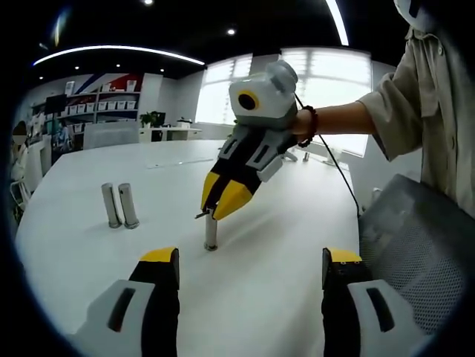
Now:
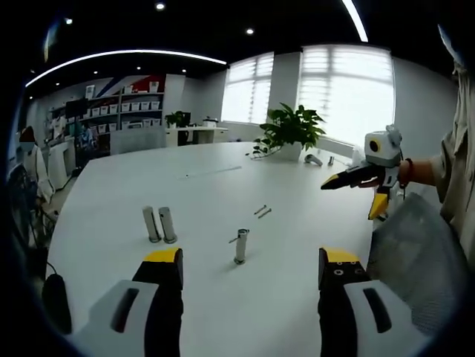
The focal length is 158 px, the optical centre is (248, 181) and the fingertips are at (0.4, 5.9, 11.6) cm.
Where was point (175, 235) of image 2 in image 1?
[137, 219]
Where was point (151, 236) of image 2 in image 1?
[111, 221]
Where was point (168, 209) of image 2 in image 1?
[129, 186]
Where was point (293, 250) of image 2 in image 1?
[273, 238]
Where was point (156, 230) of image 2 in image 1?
[117, 214]
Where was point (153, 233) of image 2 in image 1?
[113, 218]
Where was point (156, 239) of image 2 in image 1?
[117, 224]
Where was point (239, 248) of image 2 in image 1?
[209, 234]
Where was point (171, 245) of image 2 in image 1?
[133, 230]
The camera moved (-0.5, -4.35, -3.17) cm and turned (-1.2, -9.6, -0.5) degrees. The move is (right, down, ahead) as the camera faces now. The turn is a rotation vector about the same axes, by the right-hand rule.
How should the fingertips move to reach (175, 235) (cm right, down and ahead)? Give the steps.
Match in image 1: (137, 219)
Lens distortion: significant, but it mostly cancels in the depth
Corrected for the turn = (137, 219) rotated by (1.2, 9.6, 0.5) degrees = (173, 211)
Disparity in y = 211 - 235 = -24 px
Pixels from centre = 211 - 181 = 30 px
Depth = (focal length × move down - pixels from centre × move ahead) / disparity = (158 × (-4.35) - 30 × (-3.17)) / (-24) = (-687.3 - (-95.1)) / (-24) = -592.2 / (-24) = 24.7 cm
Right of the camera ≈ -13.0 cm
Down from the camera ≈ 9.6 cm
Offset = (right, down, depth) - fingertips = (-13.0, 9.6, 24.7) - (0.4, 5.9, 11.6) = (-13.4, 3.7, 13.1) cm
Between the fingers? no
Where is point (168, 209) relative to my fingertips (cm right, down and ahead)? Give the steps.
Match in image 1: (129, 186)
Lens distortion: too large to triangulate
Depth by eye ≈ 23.2 cm
Right of the camera ≈ -13.0 cm
Down from the camera ≈ 4.6 cm
Offset = (right, down, depth) - fingertips = (-13.0, 4.6, 23.2) - (0.4, 5.9, 11.6) = (-13.4, -1.3, 11.6) cm
Between the fingers? no
